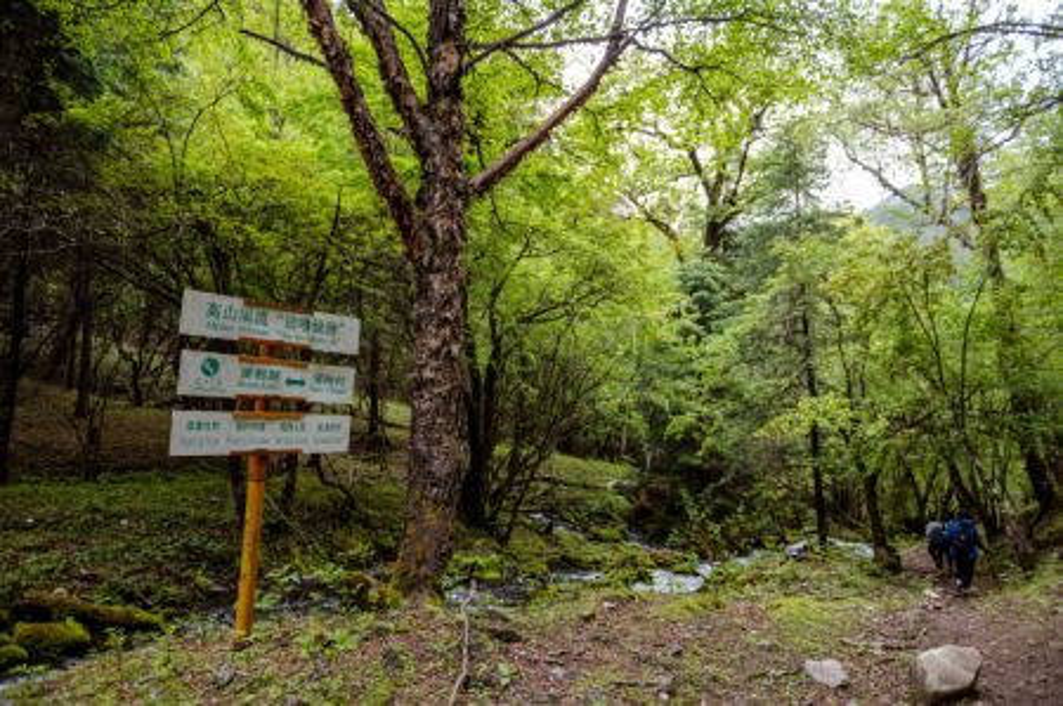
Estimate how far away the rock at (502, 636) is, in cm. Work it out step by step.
Edge pixels: (487, 634), (522, 636)
True span ≈ 27.0 cm
Apparent span = sqrt((522 - 487)^2 + (636 - 634)^2) = 35 px
Focal length ≈ 580 px
Distance = focal length * true span / apparent span = 580 * 27.0 / 35 = 447.4 cm
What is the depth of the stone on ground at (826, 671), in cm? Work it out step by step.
Edge pixels: (804, 672), (848, 672)
True span ≈ 37.6 cm
Apparent span = 848 - 804 = 44 px
Distance = focal length * true span / apparent span = 580 * 37.6 / 44 = 495.6 cm
